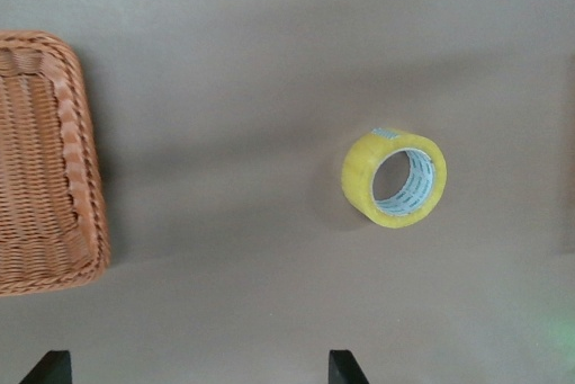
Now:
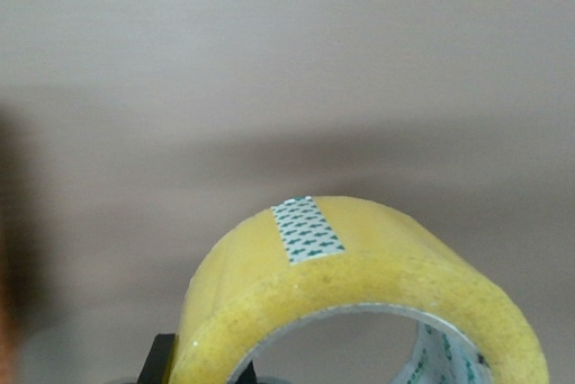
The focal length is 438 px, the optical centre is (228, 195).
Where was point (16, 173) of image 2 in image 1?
[89, 94]
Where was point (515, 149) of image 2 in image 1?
[380, 68]
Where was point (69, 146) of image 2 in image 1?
[125, 75]
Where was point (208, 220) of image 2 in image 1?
[214, 119]
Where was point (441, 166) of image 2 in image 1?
[343, 79]
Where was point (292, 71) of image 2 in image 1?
[261, 25]
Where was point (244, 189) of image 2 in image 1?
[235, 98]
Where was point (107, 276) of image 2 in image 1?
[149, 161]
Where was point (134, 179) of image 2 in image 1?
[168, 95]
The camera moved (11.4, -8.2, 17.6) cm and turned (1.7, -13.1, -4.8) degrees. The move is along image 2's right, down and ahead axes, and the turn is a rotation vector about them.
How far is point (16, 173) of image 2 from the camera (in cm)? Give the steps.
In image 1: (89, 94)
Lens distortion: small
Without the rotation = (89, 94) rotated by (-1.7, 13.1, 4.8) degrees = (202, 105)
Shift in x = 202 − 16 = 186 px
Pixels from centre = 202 − 228 = -26 px
Depth = (focal length × move right − pixels from centre × move ahead) / shift = (438 × 11.4 − (-26) × 17.6) / 186 = (4993.2 − (-457.6)) / 186 = 5450.8 / 186 = 29.3 cm
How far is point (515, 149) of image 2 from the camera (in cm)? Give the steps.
In image 1: (380, 68)
Lens distortion: small
Without the rotation = (380, 68) rotated by (-1.7, 13.1, 4.8) degrees = (514, 87)
Shift in y = 87 − 149 = -62 px
Pixels from centre = 87 − 195 = -108 px
Depth = (focal length × move down − pixels from centre × move ahead) / shift = (438 × (-8.2) − (-108) × 17.6) / (-62) = (-3591.6 − (-1900.8)) / (-62) = -1690.8 / (-62) = 27.3 cm
